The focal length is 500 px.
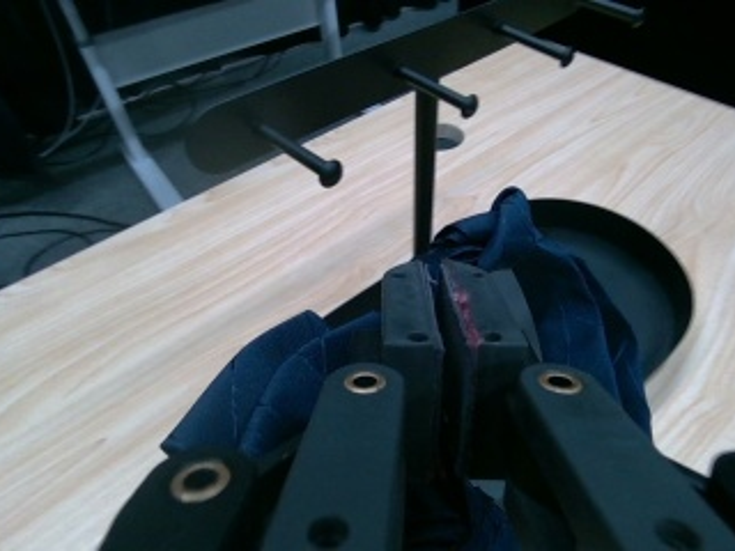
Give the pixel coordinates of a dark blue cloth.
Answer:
(575, 299)

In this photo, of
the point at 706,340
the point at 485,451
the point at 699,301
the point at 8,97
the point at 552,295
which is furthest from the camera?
the point at 8,97

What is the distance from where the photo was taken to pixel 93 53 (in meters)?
1.34

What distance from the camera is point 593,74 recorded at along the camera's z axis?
55.7 centimetres

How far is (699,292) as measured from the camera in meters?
0.34

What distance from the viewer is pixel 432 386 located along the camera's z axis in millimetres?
81

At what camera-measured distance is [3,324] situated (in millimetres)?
367

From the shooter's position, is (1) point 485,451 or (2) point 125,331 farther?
(2) point 125,331

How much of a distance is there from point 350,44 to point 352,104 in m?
2.14

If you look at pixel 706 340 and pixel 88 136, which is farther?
pixel 88 136

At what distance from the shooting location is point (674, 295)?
1.086 ft

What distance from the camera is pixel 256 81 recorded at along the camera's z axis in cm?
191.8

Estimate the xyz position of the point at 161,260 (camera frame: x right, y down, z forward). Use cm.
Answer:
(-16.3, -1.2, 40.1)

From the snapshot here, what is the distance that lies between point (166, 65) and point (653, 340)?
5.106ft

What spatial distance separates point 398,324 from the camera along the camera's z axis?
0.09 metres

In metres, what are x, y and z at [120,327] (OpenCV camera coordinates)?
(-0.175, 0.037, 0.359)

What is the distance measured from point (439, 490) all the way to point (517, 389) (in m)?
0.03

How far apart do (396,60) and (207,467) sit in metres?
0.18
